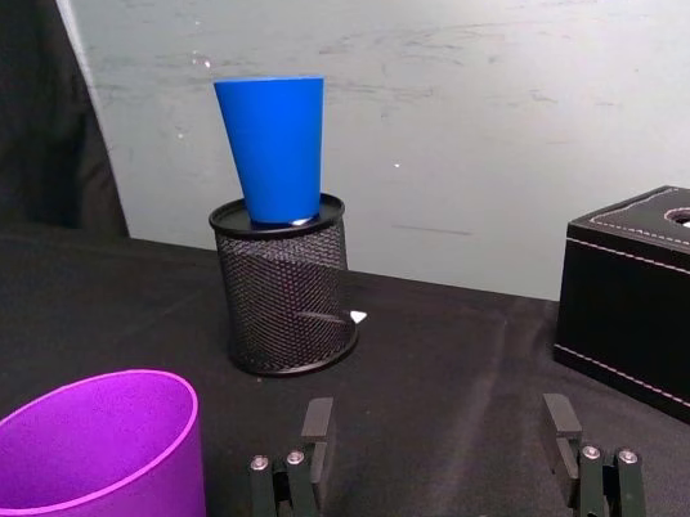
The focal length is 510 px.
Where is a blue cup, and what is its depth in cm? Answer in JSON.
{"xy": [270, 115], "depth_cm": 27.4}
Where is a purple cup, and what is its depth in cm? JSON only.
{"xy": [97, 462], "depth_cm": 18.9}
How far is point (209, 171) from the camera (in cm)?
87.1
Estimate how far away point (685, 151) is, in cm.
56.3
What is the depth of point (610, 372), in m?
0.299
